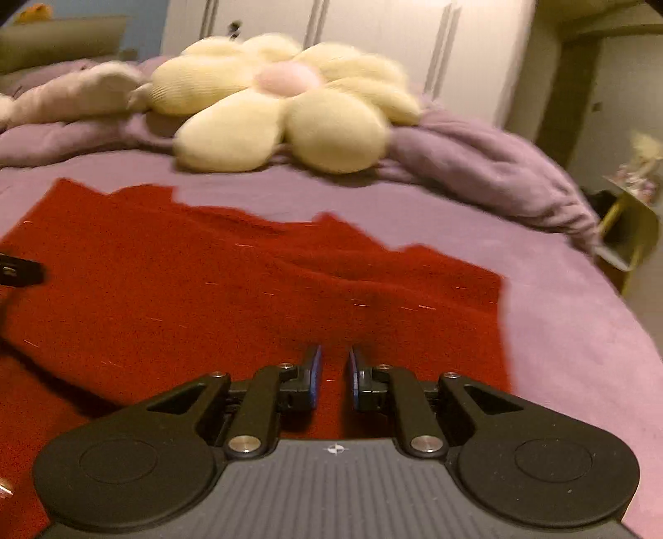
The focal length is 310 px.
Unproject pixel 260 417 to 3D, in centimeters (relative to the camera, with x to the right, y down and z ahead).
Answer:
(-1.8, 3.2, 6.6)

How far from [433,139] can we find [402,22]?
5.172 ft

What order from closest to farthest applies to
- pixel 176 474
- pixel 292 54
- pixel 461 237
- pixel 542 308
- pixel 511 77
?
1. pixel 176 474
2. pixel 542 308
3. pixel 461 237
4. pixel 292 54
5. pixel 511 77

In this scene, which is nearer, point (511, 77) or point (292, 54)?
point (292, 54)

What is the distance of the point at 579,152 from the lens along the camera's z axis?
1.969 metres

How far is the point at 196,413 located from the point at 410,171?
496mm

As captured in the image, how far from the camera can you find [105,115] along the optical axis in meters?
0.423

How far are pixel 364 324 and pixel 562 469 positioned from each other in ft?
0.389

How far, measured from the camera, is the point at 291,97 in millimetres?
476

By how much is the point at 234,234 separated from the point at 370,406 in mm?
202

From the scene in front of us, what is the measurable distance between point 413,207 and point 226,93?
375 mm

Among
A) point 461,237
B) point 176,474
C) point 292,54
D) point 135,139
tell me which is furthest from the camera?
point 292,54

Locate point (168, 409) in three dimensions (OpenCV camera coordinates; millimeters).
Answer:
(-45, 35, 69)

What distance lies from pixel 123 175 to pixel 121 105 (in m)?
0.220

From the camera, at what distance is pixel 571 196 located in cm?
44.7

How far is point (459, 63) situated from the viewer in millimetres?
1413

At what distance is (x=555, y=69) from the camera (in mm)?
2223

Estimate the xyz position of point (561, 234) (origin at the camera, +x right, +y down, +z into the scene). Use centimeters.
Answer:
(41.1, -8.4, 45.0)

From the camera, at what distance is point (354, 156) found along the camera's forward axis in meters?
0.418

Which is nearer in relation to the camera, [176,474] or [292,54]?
[176,474]

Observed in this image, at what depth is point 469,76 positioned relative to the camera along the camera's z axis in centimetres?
144.5

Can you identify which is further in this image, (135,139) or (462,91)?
(462,91)

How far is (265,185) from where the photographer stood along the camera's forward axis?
390 mm
